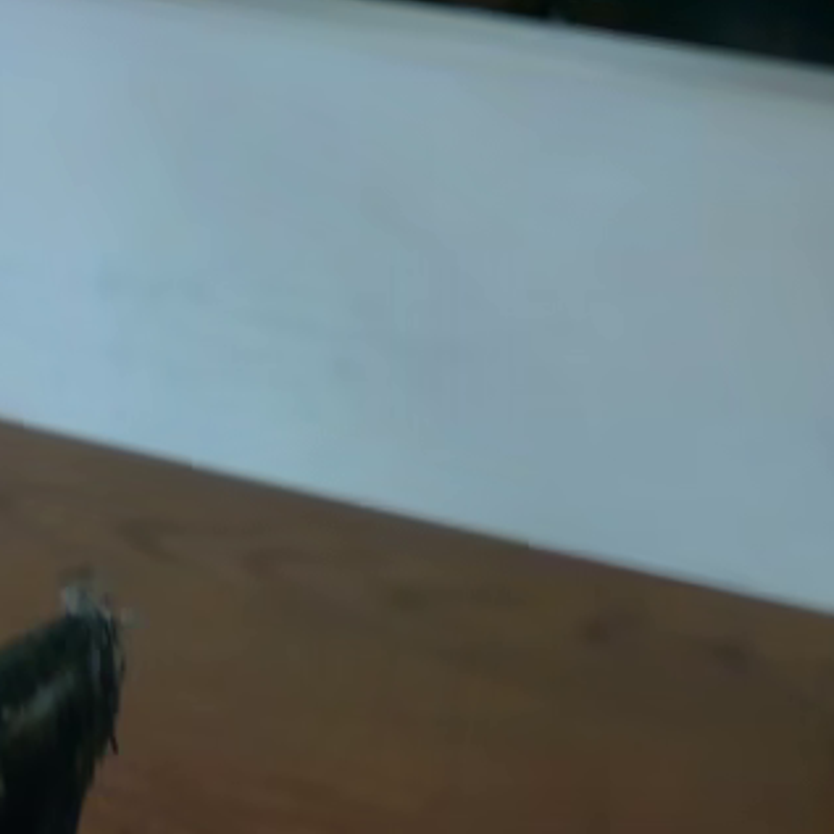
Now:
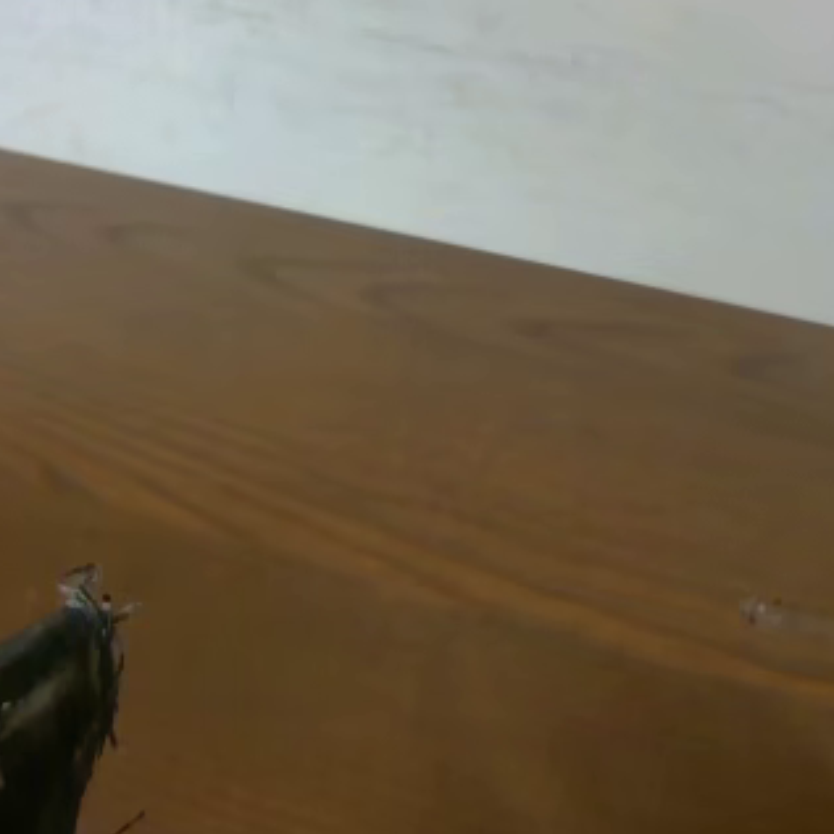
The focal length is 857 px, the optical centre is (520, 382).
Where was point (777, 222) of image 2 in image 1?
[627, 488]
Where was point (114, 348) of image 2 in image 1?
out of view
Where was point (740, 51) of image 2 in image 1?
[590, 348]
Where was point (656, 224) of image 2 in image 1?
[522, 486]
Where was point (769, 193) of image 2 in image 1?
[619, 464]
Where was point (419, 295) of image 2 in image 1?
[301, 561]
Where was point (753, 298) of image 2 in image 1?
[610, 551]
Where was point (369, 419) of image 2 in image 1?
[245, 715]
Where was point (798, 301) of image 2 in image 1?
[649, 555]
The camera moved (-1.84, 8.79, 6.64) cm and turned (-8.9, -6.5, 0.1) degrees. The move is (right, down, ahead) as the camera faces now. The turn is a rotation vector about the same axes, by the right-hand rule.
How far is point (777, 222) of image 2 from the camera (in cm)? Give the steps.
Match in image 1: (627, 488)
Lens distortion: small
With the camera's turn undone = (627, 488) rotated by (8.9, 6.5, -0.1) degrees = (727, 355)
Parallax in y = 355 - 222 = 133 px
Pixels from centre = 355 - 382 = -27 px
Depth = (focal length * move down - pixels from centre * move ahead) / parallax = (857 * 8.79 - (-27) * 6.64) / 133 = (7533.03 - (-179.28)) / 133 = 7712.31 / 133 = 58.0 cm
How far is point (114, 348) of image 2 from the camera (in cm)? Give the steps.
Match in image 1: out of view, so can't triangulate
Depth by eye: about 47.0 cm
